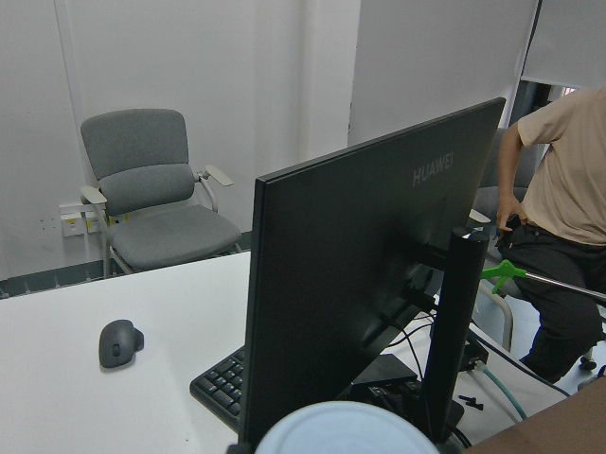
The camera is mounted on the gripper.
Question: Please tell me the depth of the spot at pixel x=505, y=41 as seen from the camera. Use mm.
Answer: 1938 mm

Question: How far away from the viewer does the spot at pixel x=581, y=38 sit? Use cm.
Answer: 180.5 cm

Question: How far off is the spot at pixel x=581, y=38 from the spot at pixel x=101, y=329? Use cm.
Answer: 206.4 cm

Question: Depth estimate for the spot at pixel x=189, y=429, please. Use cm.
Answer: 63.1 cm

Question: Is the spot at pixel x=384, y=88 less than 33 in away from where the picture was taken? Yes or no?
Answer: no

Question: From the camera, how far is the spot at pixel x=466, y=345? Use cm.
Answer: 76.5 cm

